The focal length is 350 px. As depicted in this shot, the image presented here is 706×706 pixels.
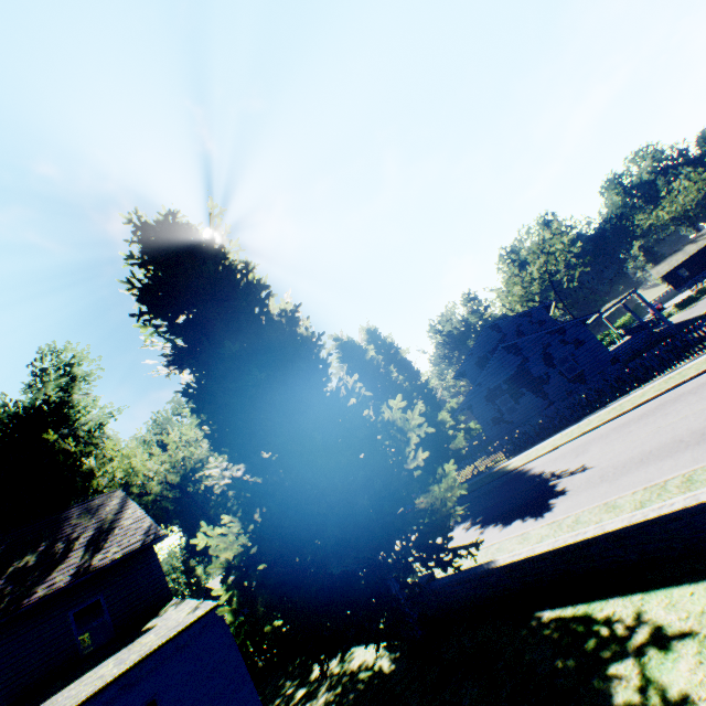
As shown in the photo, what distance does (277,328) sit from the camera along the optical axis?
9.59 metres

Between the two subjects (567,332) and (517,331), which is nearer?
(567,332)

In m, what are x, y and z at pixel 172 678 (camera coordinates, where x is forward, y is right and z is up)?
(9.47, -4.84, -8.74)

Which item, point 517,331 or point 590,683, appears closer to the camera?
point 590,683

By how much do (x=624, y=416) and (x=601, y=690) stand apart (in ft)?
45.7

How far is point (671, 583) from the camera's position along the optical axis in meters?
5.43

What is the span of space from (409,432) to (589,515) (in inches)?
191

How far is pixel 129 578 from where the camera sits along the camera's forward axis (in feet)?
46.1

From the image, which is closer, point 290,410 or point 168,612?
point 290,410

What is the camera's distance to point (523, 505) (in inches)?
518

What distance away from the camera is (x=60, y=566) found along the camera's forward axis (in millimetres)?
13891

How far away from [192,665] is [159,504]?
487 inches

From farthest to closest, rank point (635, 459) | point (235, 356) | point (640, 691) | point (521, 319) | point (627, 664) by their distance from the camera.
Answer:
point (521, 319)
point (635, 459)
point (235, 356)
point (627, 664)
point (640, 691)

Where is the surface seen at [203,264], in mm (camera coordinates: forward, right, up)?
(12711, -5382, 3198)

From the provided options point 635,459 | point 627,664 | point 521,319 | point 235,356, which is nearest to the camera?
point 627,664

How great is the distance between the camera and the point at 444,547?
867cm

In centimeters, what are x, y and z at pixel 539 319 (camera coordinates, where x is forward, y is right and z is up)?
(3506, 1857, 334)

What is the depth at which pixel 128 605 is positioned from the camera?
534 inches

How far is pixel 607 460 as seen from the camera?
38.9 ft

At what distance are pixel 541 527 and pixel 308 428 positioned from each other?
723cm

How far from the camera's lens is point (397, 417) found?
371 inches

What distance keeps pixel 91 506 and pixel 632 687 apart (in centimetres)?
2235

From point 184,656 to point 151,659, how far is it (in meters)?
0.85
